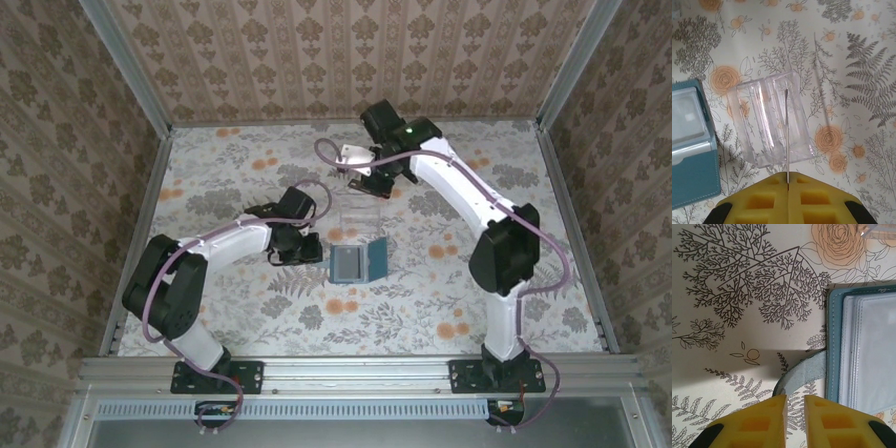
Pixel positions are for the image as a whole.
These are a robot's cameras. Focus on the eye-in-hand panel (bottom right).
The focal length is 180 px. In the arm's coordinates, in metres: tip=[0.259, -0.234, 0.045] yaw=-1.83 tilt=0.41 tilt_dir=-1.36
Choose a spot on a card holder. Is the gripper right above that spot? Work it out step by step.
Card holder: at (833, 345)
Where the gripper would land: (781, 379)
Error right in the image ≈ 0.037 m
Error up in the image ≈ 0.019 m
Image right, in the arm's axes = (cos(yaw), sin(yaw)) = (cos(-1.83), sin(-1.83)) = (-0.256, -0.967)
Image up, in the arm's axes = (-sin(yaw), cos(yaw)) = (0.967, -0.256)
Move = error right × image right + error up × image up = 0.037 × (-0.256, -0.967) + 0.019 × (0.967, -0.256) = (0.009, -0.041) m
New position = tip + move = (0.259, -0.234) + (0.009, -0.041) = (0.268, -0.275) m
Distance to move = √(0.009² + (-0.041)²) = 0.042 m
Lined up (within 0.02 m)? 0.042 ≥ 0.02, so no
